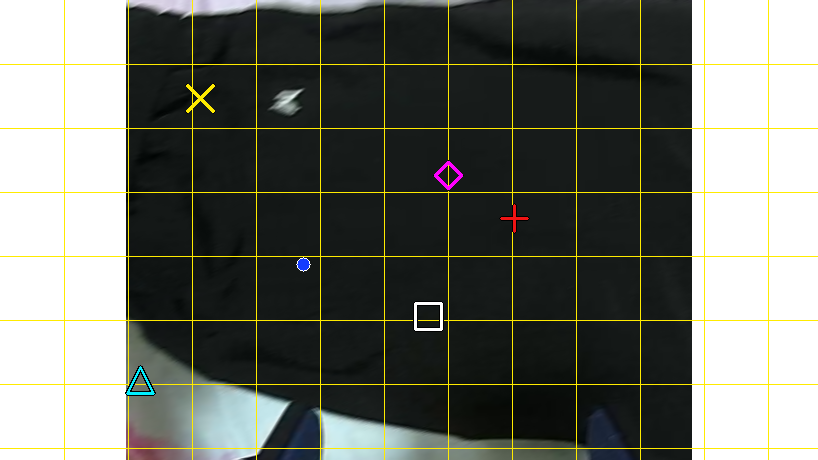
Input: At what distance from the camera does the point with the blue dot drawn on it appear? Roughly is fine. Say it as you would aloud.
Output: Twenty-seven centimetres
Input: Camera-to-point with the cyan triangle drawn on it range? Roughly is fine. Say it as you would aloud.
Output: Thirty centimetres
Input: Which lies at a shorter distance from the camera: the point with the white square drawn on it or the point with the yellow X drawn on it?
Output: The point with the white square drawn on it
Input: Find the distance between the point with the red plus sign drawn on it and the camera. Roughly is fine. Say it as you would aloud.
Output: Twenty-five centimetres
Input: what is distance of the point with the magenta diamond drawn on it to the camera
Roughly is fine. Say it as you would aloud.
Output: Twenty-seven centimetres
